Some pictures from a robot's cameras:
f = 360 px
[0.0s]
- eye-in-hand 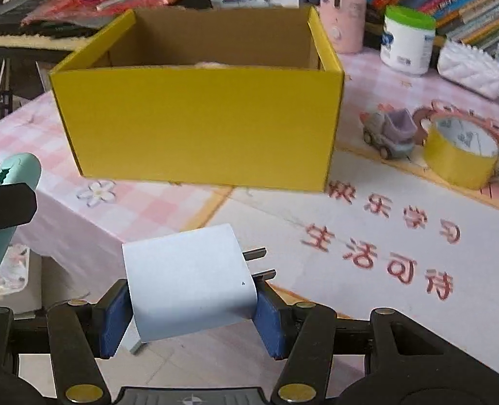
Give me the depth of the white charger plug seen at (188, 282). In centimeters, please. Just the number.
12.7
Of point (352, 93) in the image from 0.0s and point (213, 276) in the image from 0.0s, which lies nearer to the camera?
point (213, 276) in the image from 0.0s
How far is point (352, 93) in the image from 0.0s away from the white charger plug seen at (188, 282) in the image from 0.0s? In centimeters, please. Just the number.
43.6
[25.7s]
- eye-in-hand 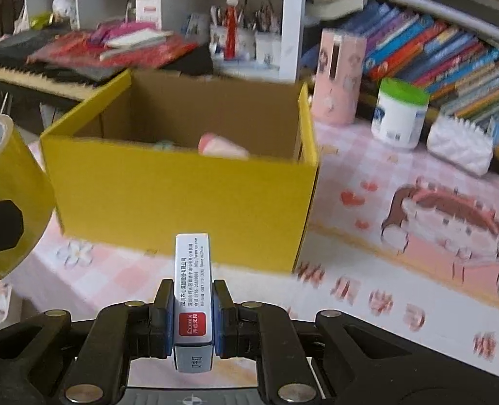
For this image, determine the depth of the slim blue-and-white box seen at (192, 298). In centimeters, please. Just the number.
12.0
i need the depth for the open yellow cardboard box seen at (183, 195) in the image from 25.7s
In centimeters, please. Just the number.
29.6
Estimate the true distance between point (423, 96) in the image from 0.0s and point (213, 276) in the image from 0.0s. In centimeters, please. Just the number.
50.5
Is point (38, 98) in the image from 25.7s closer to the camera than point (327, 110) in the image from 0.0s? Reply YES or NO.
NO
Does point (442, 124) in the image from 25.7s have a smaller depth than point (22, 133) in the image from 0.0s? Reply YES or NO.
NO
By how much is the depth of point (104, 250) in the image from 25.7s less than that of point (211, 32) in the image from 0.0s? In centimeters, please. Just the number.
9.3
